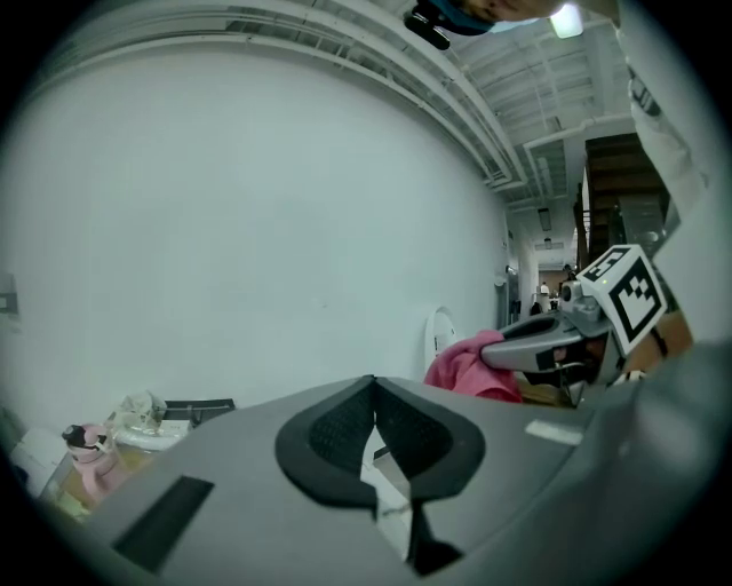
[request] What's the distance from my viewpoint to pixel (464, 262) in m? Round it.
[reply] 1.41 m
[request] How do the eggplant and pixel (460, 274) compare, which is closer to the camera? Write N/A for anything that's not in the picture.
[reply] N/A
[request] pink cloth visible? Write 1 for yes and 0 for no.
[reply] 1
